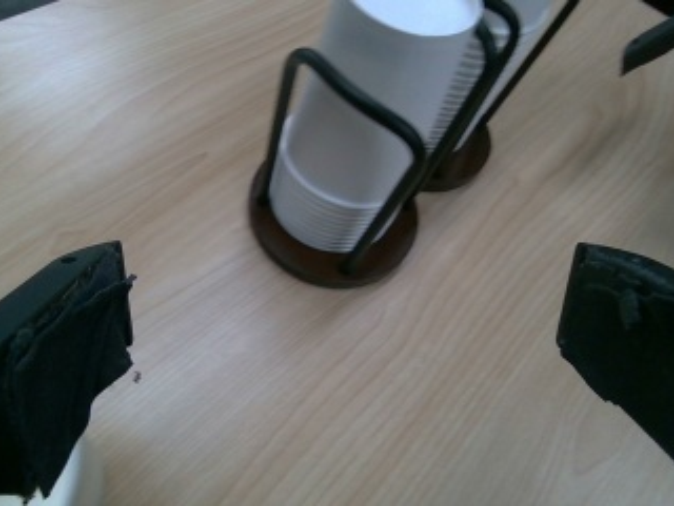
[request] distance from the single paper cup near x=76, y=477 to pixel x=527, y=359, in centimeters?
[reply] Approximately 24.3 cm
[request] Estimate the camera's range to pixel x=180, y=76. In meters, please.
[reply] Approximately 0.324 m
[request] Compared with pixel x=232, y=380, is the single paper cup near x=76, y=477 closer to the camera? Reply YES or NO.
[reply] YES
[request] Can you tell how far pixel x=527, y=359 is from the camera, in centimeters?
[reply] Approximately 27.7 cm
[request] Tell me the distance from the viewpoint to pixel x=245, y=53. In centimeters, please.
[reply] Approximately 35.2 cm
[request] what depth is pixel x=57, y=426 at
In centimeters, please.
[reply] Approximately 6.3 cm
